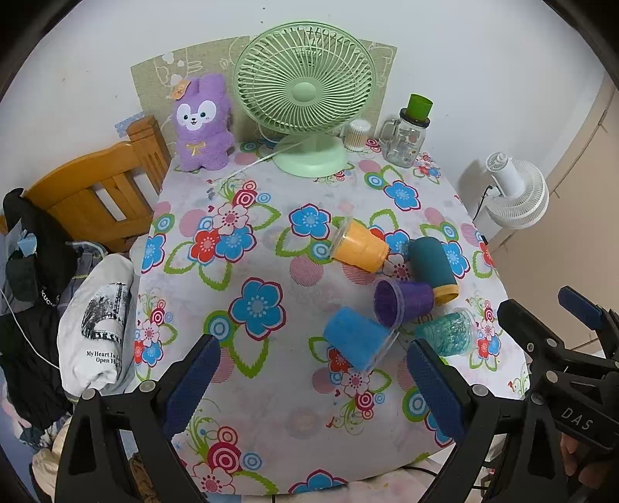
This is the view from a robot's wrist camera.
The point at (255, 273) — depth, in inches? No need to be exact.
Roughly 15 inches.
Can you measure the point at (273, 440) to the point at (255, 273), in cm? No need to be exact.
They're about 26 centimetres apart.
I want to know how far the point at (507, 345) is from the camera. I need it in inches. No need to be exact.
Around 13 inches.
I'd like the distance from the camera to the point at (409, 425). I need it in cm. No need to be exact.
Around 26 centimetres.
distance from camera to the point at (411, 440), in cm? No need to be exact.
24 centimetres or so.
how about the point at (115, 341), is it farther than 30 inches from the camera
No.
